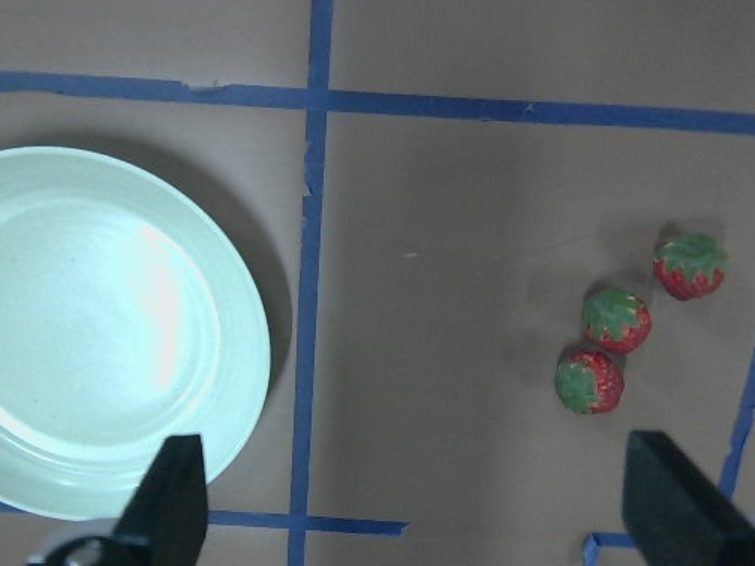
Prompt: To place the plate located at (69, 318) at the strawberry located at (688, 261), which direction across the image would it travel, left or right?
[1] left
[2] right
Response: 2

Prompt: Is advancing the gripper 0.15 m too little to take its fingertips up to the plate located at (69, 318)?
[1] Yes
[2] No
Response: 1

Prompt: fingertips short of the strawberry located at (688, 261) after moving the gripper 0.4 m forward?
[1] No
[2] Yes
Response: 1

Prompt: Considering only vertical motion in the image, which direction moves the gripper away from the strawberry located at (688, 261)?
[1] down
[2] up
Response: 1

